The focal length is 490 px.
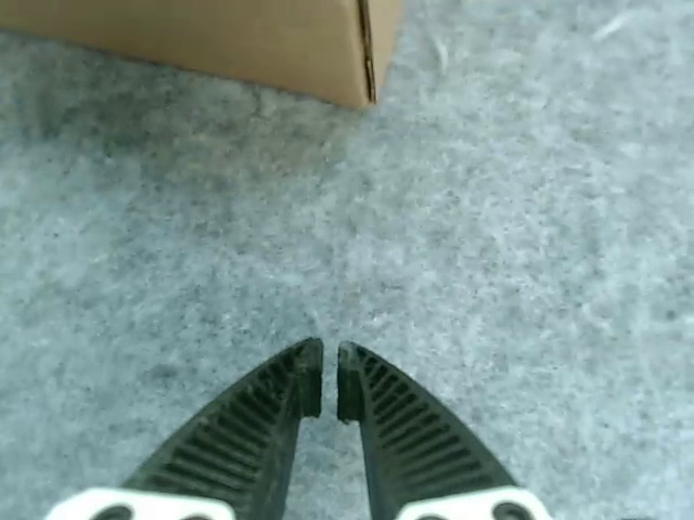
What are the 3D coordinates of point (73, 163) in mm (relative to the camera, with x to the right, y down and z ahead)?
(-89, -30, 153)

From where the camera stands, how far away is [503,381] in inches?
5.28

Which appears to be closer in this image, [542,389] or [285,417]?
[285,417]

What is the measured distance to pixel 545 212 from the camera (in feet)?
0.46

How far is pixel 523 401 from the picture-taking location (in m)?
0.13

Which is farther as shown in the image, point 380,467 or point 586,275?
point 586,275

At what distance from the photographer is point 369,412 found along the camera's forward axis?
100 mm

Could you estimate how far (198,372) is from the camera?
14.0 cm

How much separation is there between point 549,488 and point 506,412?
0.85 inches

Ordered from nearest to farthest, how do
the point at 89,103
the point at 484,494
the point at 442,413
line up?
the point at 484,494, the point at 442,413, the point at 89,103

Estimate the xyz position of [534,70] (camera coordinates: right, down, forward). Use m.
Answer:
(0.052, -0.057, 0.147)

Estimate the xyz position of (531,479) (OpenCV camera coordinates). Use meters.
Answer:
(0.046, 0.058, 0.130)

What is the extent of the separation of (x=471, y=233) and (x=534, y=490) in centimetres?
7.1

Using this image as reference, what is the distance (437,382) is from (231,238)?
73 millimetres

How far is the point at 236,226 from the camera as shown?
14.6 centimetres

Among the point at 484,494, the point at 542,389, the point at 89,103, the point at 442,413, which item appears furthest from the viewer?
the point at 89,103

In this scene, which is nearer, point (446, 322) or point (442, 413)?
point (442, 413)

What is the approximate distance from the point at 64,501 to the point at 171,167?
101mm

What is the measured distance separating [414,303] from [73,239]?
0.344ft

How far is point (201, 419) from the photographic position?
0.303 ft

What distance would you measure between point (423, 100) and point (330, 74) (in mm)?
32

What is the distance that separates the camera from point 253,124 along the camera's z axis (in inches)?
5.94

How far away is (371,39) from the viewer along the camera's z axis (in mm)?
115
